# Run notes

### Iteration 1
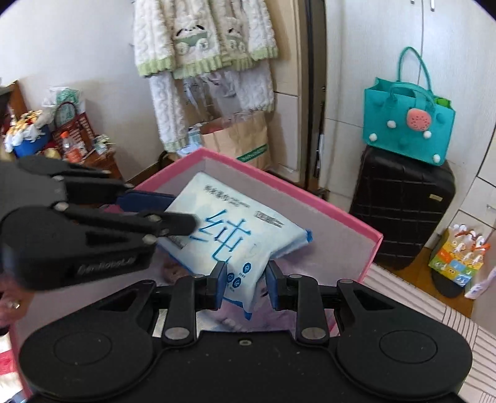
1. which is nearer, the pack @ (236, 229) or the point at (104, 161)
The pack @ (236, 229).
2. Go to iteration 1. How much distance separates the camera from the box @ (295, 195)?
19.4 cm.

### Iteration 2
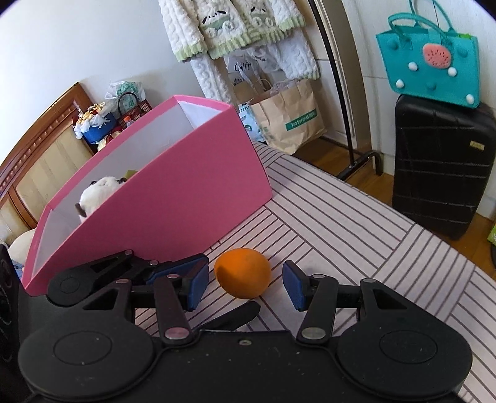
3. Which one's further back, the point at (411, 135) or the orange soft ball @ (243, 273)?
The point at (411, 135).
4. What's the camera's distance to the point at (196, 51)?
70.8 cm.
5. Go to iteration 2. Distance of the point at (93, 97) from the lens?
106.3 cm.
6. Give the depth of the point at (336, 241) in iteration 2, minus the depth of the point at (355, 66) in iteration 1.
-45.5 cm.
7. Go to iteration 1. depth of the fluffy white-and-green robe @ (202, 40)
63.1 cm.
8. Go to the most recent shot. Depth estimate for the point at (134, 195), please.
16.7 cm.
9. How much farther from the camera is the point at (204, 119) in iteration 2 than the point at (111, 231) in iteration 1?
16.0 cm.
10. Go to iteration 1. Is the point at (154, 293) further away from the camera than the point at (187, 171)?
No.
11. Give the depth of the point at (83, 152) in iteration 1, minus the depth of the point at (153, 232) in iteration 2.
65.1 cm.
